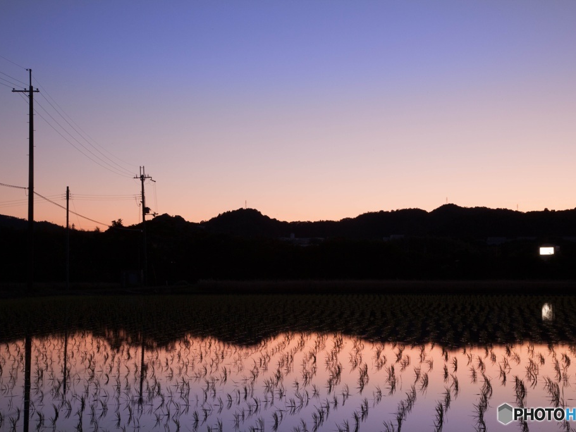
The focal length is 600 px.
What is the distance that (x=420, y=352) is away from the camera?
44.0ft

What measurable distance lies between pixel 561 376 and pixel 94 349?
10.1m

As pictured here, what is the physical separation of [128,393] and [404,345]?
7.59m

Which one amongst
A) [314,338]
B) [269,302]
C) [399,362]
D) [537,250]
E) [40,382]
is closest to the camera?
[40,382]

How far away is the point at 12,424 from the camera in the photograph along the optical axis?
24.6 ft

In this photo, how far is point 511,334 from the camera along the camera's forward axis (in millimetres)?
16723

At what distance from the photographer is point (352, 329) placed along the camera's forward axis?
18.2 m

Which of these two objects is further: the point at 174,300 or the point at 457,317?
the point at 174,300

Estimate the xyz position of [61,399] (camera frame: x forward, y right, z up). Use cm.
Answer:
(892, -339, -274)

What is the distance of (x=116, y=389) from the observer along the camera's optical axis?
9.55m

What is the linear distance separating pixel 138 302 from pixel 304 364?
2051 centimetres

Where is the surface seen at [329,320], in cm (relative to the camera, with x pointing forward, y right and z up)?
(2127, 148, -371)

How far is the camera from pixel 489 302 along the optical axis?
2859 centimetres

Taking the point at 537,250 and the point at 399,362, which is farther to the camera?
the point at 537,250

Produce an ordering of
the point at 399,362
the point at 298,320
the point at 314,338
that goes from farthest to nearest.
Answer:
1. the point at 298,320
2. the point at 314,338
3. the point at 399,362

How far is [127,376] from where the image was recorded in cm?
1073

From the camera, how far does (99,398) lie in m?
8.92

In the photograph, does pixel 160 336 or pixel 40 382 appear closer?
pixel 40 382

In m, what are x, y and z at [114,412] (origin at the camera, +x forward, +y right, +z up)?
(8.09, -2.34, -2.66)

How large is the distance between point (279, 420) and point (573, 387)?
197 inches

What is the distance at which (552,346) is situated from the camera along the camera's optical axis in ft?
46.5

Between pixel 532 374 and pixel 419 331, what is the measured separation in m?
6.97

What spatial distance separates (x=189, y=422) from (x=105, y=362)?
529 centimetres
